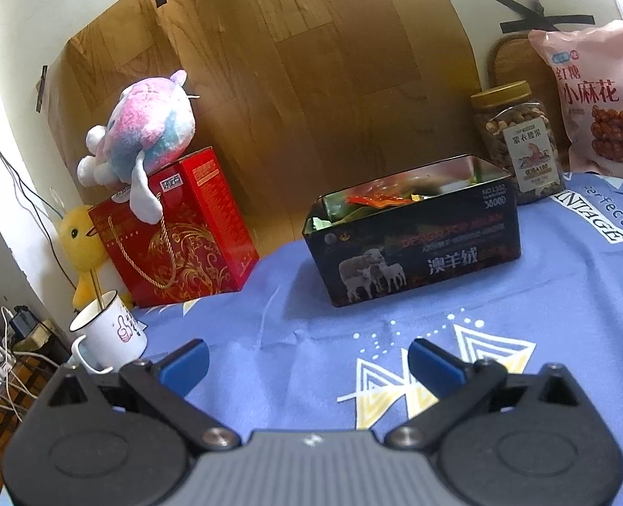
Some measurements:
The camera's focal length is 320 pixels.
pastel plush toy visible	yep
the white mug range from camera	13.1 inches
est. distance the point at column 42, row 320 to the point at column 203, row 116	22.0 inches
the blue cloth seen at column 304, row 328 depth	11.7 inches
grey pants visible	nope
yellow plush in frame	yep
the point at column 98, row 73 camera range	15.8 inches
